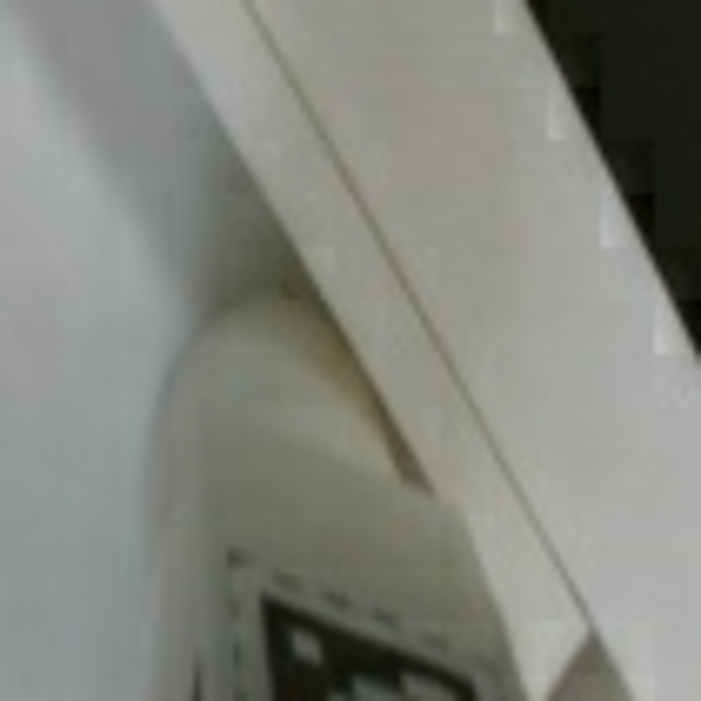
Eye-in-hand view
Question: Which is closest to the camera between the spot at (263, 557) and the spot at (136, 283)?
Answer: The spot at (263, 557)

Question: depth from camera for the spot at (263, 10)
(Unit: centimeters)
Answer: Roughly 10.8 centimeters

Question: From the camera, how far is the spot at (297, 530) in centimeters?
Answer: Roughly 10.2 centimeters

